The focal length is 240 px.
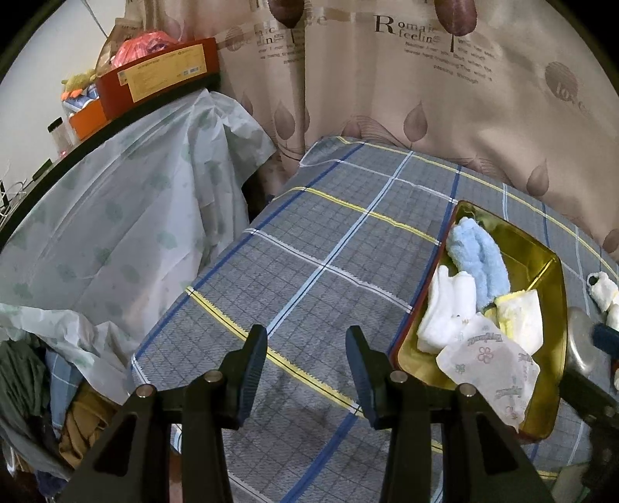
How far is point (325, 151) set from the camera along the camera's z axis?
1.467 feet

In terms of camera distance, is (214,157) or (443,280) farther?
(214,157)

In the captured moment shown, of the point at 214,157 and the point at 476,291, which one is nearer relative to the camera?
the point at 476,291

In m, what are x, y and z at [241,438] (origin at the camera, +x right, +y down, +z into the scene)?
(-0.051, 0.137, 0.149)

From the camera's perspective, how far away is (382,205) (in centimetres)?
31.8

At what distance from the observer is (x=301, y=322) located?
0.217 metres

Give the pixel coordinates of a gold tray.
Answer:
(542, 263)

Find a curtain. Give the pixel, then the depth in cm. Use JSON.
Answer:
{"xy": [445, 89], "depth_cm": 28.4}

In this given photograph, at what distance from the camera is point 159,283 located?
0.590m

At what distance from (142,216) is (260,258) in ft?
1.511

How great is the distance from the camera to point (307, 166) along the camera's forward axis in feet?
1.415

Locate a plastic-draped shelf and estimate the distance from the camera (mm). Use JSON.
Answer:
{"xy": [128, 217], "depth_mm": 473}

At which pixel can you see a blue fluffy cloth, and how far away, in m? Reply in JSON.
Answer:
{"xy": [478, 255], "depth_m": 0.211}

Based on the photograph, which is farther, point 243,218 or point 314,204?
point 243,218

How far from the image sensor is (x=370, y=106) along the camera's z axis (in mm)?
412

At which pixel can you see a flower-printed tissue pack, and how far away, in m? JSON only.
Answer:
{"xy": [489, 368], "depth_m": 0.128}

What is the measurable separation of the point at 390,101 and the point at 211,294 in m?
0.477

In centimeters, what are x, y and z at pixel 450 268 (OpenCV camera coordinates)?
(16.5, 0.3, 23.6)

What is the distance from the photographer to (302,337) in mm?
208

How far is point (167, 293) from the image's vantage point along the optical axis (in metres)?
0.597

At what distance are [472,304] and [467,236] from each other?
85 millimetres

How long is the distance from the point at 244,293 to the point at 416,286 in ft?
0.597

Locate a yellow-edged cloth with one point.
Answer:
(520, 317)
